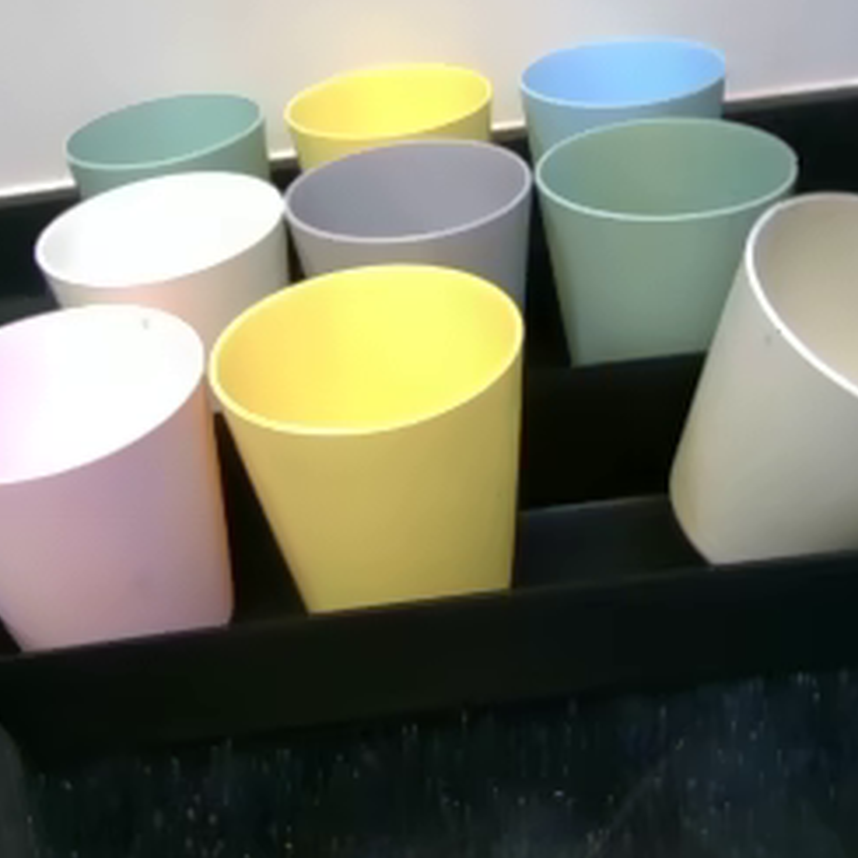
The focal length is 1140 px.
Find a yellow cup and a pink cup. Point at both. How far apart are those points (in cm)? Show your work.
Yellow cup: at (369, 358), depth ≈ 30.1 cm
Pink cup: at (50, 418), depth ≈ 28.8 cm
Offset in the image plane ≈ 8.2 cm
Depth offset = 30.1 − 28.8 = 1.3 cm
Distance = √(offset in the image plane² + depth offset²) = √(8.2² + 1.3²) = 8.3 cm
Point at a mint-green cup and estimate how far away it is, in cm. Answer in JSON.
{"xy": [660, 187], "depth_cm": 37.0}
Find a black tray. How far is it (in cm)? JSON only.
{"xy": [621, 614], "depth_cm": 26.2}
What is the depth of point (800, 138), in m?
0.480
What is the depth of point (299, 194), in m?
0.358
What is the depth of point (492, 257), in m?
0.331
